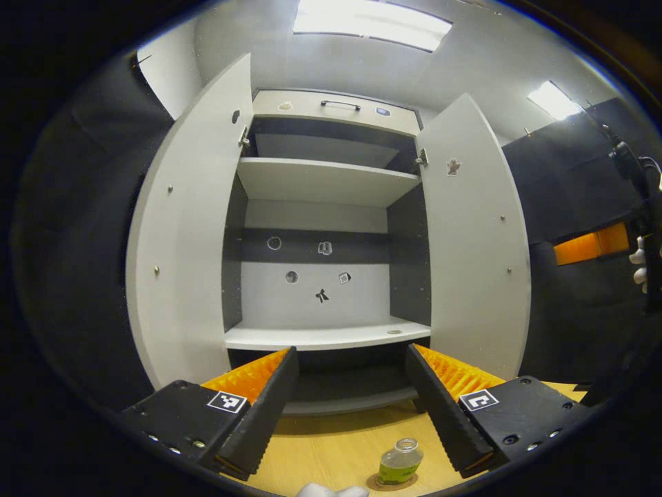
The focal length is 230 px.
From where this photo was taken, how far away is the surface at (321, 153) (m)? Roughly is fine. Roughly 0.66 m from the viewpoint.
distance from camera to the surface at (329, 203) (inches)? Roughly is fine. 29 in or so.
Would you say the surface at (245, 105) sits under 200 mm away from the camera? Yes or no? no
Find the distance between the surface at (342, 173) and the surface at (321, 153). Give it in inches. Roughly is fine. It comes to 8 in.
